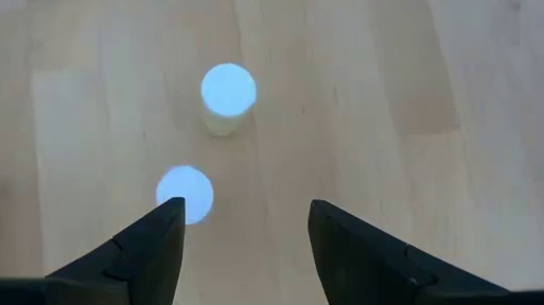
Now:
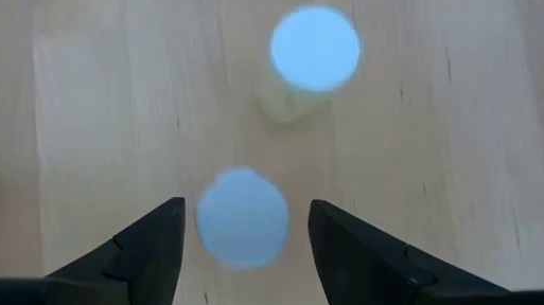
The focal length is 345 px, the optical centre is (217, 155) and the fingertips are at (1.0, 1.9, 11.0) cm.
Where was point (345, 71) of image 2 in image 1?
[246, 105]
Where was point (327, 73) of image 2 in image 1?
[234, 106]
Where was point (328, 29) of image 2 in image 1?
[234, 79]
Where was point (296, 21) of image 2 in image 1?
[215, 74]
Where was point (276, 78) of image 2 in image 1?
[205, 108]
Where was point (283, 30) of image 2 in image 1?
[208, 80]
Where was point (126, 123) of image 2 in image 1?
[105, 137]
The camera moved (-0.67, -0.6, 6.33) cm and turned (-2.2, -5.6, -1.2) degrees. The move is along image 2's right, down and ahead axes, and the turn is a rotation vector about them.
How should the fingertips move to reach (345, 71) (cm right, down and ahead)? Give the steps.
In image 1: (246, 105)
Lens distortion: small
Corrected for the turn = (246, 105) rotated by (2.2, 5.6, 1.2) degrees = (282, 92)
Disparity in x = 282 - 345 = -63 px
Pixels from centre = 282 - 217 = 65 px
Depth = (focal length * move right - pixels from centre * move ahead) / disparity = (345 * (-0.67) - 65 * 6.33) / (-63) = (-231.15 - 411.45) / (-63) = -642.6 / (-63) = 10.2 cm
Right of the camera = (x - centre x) * depth / focal length = (345 - 217) * 10.2 / 345 = 3.8 cm
Down from the camera = (y - centre y) * depth / focal length = (71 - 155) * 10.2 / 345 = -2.5 cm
Offset = (right, down, depth) - fingertips = (3.8, -2.5, 10.2) - (1.0, 1.9, 11.0) = (2.8, -4.4, -0.8) cm
Between the fingers? no
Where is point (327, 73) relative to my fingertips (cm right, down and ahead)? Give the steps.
In image 1: (234, 106)
Lens distortion: small
Corrected for the turn = (234, 106) rotated by (2.2, 5.6, 1.2) degrees = (269, 93)
Disparity in x = 269 - 327 = -58 px
Pixels from centre = 269 - 217 = 52 px
Depth = (focal length * move right - pixels from centre * move ahead) / disparity = (345 * (-0.67) - 52 * 6.33) / (-58) = (-231.15 - 329.16) / (-58) = -560.31 / (-58) = 9.7 cm
Right of the camera = (x - centre x) * depth / focal length = (327 - 217) * 9.7 / 345 = 3.1 cm
Down from the camera = (y - centre y) * depth / focal length = (73 - 155) * 9.7 / 345 = -2.3 cm
Offset = (right, down, depth) - fingertips = (3.1, -2.3, 9.7) - (1.0, 1.9, 11.0) = (2.1, -4.2, -1.3) cm
Between the fingers? no
